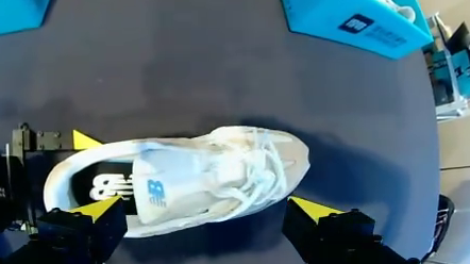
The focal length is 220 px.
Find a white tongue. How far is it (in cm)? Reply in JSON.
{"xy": [173, 179], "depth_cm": 17.4}
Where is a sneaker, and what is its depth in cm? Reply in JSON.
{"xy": [220, 176], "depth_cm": 18.4}
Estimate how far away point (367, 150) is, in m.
0.34
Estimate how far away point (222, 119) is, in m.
0.29
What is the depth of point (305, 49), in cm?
34.4
